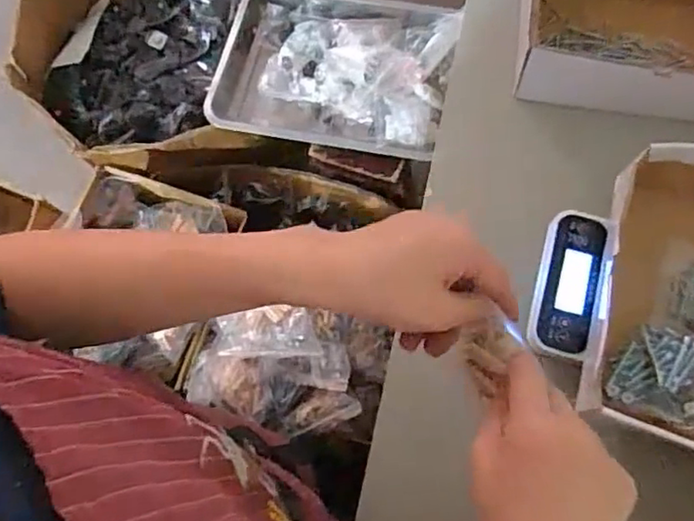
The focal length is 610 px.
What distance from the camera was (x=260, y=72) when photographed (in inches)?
39.48

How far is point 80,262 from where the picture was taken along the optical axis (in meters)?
0.362

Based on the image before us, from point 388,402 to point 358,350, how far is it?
36.1 centimetres

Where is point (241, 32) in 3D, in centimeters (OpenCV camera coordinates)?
(-18.6, -40.3, 106.8)

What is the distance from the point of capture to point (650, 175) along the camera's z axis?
553 millimetres

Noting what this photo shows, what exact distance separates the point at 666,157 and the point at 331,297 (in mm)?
361

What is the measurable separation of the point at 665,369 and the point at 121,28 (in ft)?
4.012

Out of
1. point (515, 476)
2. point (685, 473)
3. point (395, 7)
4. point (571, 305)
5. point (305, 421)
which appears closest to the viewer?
point (515, 476)

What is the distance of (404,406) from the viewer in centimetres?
55.0

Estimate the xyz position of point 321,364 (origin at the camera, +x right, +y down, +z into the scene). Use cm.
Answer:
(-3.5, 14.7, 87.8)

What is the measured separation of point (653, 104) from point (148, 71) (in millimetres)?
1003

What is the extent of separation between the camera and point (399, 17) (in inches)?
39.67

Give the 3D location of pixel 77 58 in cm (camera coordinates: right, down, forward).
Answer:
(-54.8, -41.3, 124.9)

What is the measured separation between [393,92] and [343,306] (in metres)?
0.657

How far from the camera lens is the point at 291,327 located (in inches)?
34.04

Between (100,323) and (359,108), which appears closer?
(100,323)

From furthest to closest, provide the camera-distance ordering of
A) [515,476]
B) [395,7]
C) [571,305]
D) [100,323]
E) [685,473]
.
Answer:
[395,7]
[685,473]
[571,305]
[100,323]
[515,476]

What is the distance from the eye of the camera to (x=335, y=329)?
34.90 inches

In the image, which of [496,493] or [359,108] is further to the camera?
[359,108]

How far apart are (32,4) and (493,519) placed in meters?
1.342

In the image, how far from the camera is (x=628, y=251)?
60.2cm

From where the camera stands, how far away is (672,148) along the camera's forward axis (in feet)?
1.701

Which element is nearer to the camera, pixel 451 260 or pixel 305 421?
pixel 451 260
